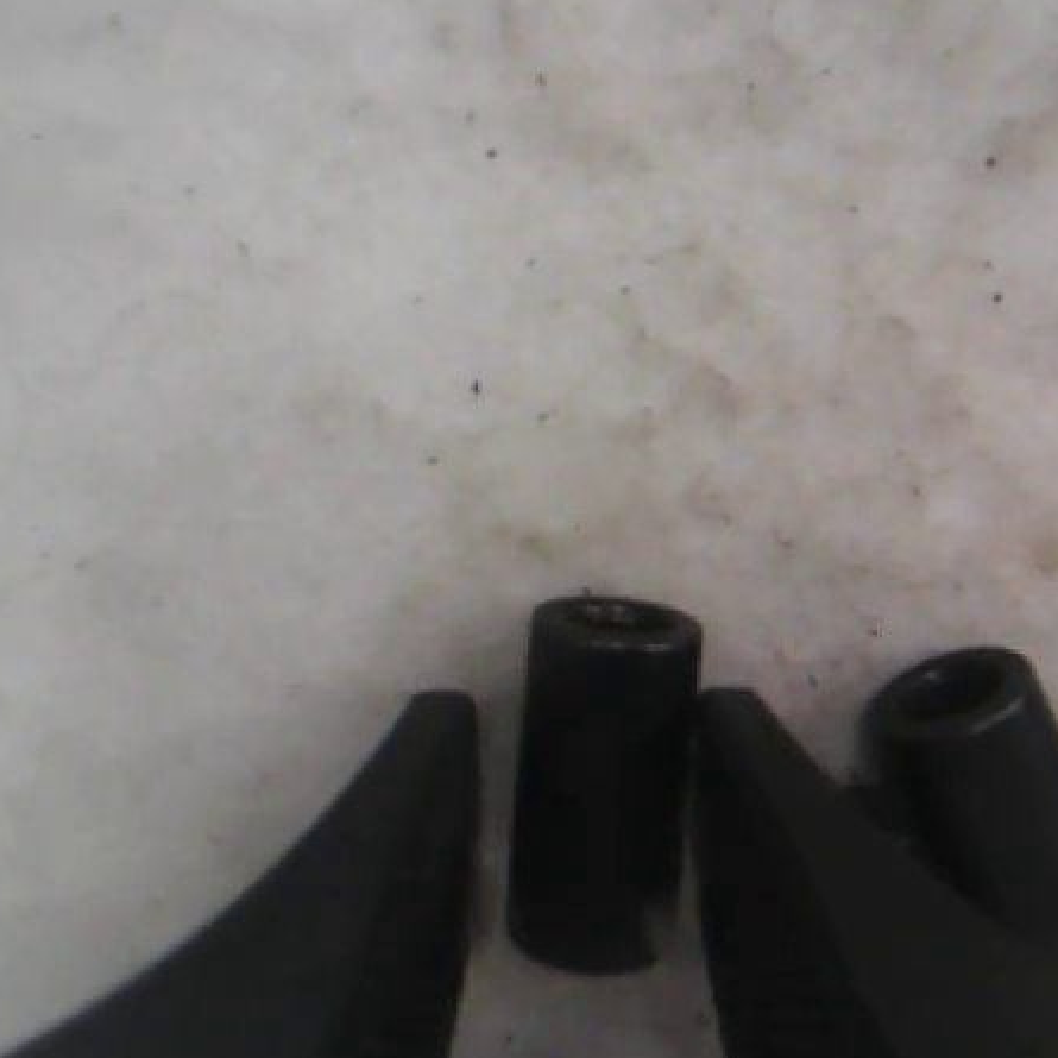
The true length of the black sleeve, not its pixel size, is 3.6 centimeters.
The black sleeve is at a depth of 10.9 centimeters.
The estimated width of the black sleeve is 1.6 centimeters.
